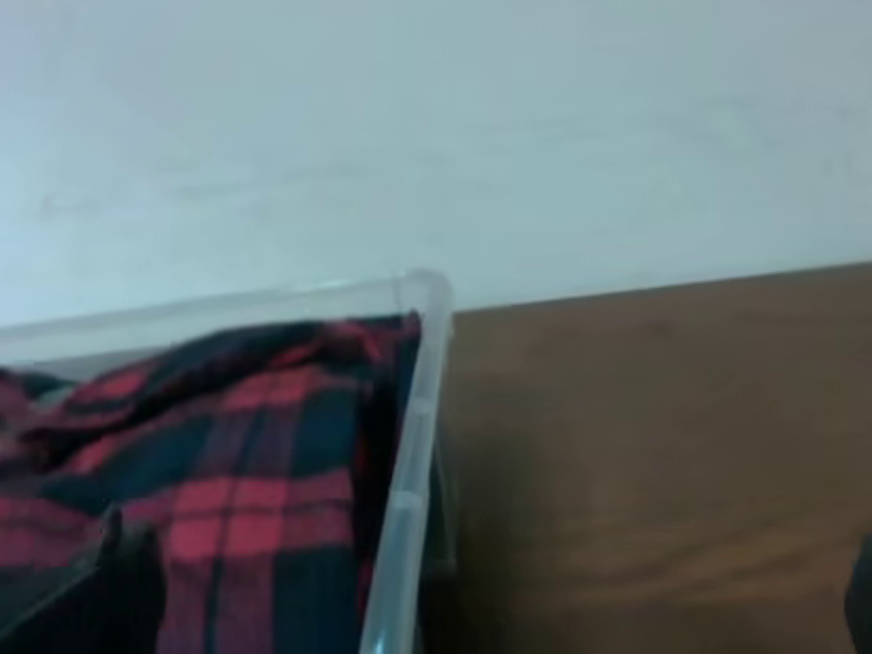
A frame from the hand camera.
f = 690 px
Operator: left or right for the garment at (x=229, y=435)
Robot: Left.
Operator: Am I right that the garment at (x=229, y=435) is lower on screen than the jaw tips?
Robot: No.
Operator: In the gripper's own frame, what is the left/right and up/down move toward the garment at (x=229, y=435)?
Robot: Go 8.6 centimeters left and 4.6 centimeters down.
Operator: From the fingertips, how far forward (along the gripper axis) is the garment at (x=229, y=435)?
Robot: Close to 10.8 centimeters.
